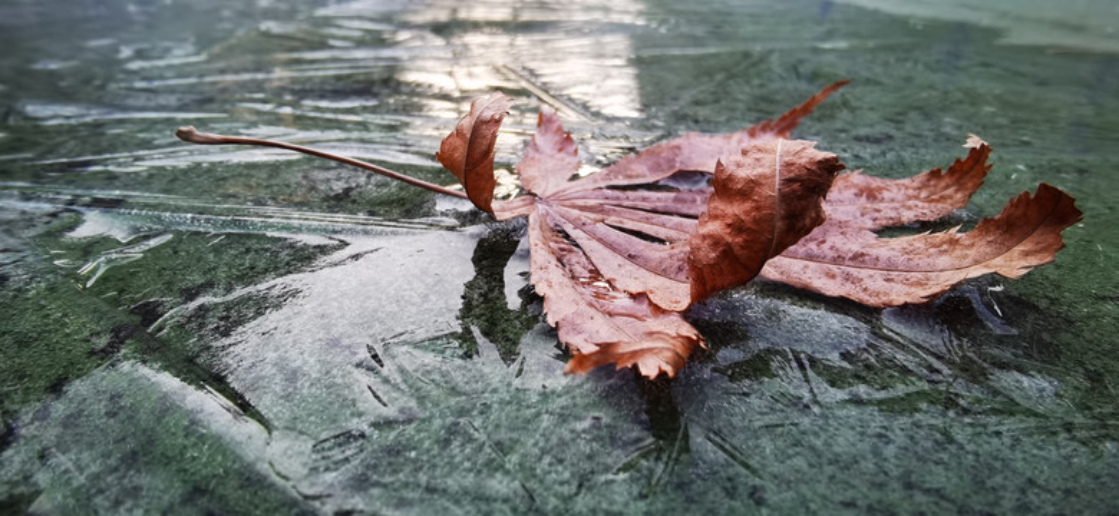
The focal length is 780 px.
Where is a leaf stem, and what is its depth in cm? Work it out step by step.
Pixel: (313, 152)
Edge pixels: (178, 129), (465, 192)
Size in the image = √((465 − 178)² + (192 − 129)²) = 294 px
Actual size ≈ 3.5 cm
Depth = focal length × actual size / size in the image = 780 × 3.5 / 294 = 9.3 cm
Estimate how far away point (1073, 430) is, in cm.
7.2
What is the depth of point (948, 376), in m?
0.078
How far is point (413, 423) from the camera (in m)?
0.073
